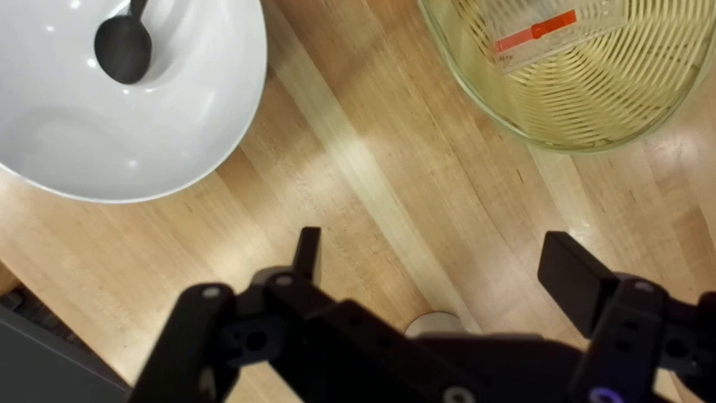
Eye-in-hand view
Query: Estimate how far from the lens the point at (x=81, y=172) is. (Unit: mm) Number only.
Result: 230
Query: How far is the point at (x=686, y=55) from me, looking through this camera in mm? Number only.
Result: 253
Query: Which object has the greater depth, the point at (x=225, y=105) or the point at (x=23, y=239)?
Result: point at (x=23, y=239)
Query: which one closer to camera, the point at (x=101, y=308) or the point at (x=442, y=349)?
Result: point at (x=442, y=349)
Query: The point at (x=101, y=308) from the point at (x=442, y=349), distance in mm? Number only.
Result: 339
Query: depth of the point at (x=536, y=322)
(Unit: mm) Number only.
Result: 372
